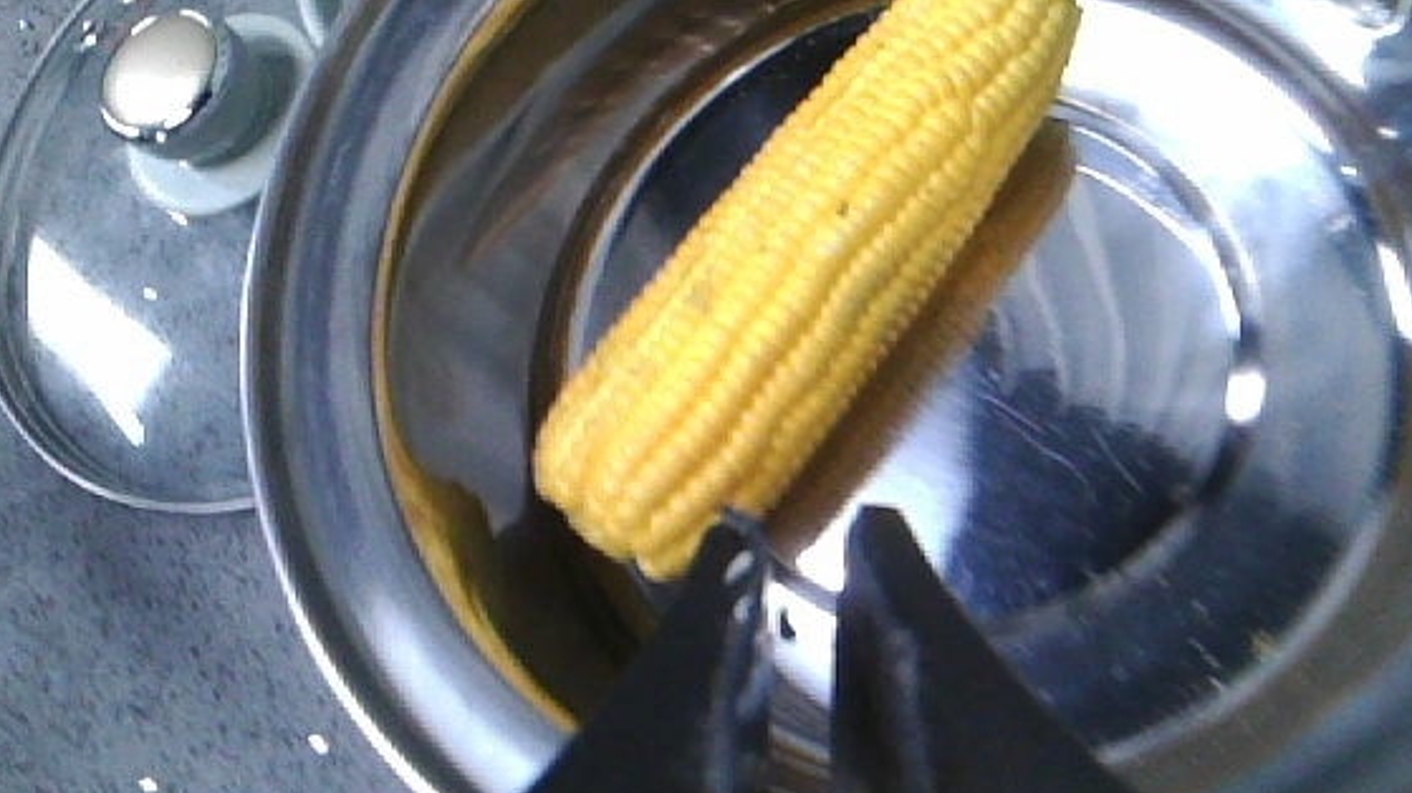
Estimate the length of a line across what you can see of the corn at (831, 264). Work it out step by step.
Actual size ≈ 4.6 cm
Edge pixels: (732, 187), (906, 322)
Size in the image = √((906 - 732)² + (322 - 187)²) = 220 px
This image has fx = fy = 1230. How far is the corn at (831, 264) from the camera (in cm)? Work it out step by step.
Distance = focal length × actual size / size in the image = 1230 × 4.6 / 220 = 25.7 cm
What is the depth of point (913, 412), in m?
0.284
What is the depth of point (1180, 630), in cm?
24.8
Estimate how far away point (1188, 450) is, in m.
0.263
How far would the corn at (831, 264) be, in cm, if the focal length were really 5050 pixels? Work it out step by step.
Distance = focal length × actual size / size in the image = 5050 × 4.6 / 220 = 105.6 cm
